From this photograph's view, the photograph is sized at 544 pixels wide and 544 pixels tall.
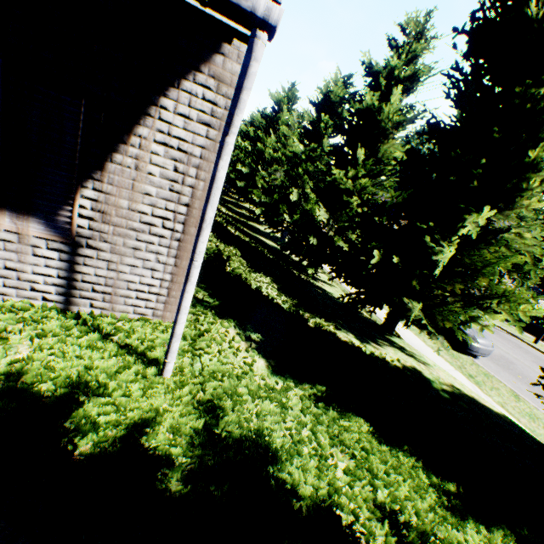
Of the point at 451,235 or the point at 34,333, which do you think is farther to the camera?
the point at 451,235

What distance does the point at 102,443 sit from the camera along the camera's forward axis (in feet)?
6.98

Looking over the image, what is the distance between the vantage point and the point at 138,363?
3.05m

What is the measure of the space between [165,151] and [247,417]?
308 cm

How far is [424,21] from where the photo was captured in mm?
9828

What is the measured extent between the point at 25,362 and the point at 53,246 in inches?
52.1

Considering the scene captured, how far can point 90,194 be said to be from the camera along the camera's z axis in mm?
3051

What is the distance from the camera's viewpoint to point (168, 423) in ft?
7.98

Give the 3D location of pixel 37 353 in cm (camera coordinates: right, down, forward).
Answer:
(-235, 81, 273)

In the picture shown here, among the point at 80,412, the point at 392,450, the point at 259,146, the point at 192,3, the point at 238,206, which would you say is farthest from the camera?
the point at 238,206

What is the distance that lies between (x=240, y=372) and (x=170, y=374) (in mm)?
909

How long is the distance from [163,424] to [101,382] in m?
0.73

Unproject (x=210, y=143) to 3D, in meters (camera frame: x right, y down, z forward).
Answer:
(-0.71, -1.49, 3.15)

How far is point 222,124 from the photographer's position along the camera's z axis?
3109 millimetres

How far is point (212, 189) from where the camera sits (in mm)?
2295

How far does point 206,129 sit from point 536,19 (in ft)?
25.3

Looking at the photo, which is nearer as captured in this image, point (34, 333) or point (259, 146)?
point (34, 333)

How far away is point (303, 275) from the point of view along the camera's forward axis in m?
12.4

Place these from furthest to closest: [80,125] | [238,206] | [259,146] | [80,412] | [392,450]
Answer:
[238,206] > [259,146] > [392,450] > [80,125] > [80,412]

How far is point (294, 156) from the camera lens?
16.8 metres

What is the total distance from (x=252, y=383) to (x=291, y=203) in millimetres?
10447

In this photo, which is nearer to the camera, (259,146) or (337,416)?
(337,416)

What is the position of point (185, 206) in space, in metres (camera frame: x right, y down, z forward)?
(-1.07, -0.80, 3.36)
